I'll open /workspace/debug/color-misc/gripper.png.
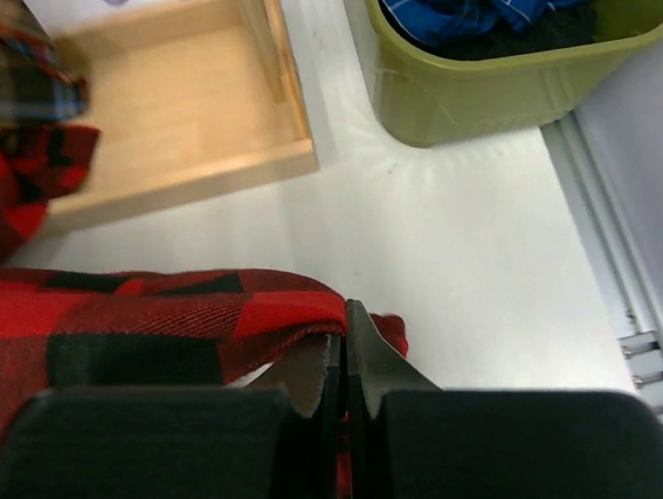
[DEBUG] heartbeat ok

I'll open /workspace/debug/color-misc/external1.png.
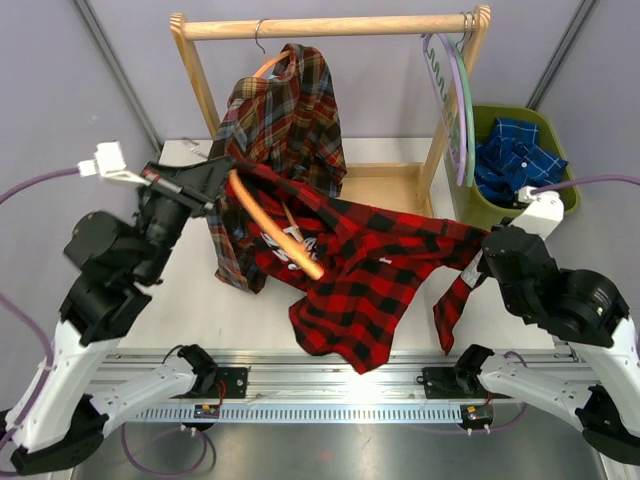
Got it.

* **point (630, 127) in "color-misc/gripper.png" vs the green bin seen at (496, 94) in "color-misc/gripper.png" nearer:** The green bin seen at (496, 94) in "color-misc/gripper.png".
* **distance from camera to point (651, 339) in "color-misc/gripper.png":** 18.0 in.
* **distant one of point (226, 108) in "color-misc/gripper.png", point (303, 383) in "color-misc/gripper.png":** Point (226, 108) in "color-misc/gripper.png".
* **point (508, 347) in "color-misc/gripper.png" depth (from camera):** 17.8 in.
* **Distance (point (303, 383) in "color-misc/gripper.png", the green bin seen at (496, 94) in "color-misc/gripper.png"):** 15.6 in.
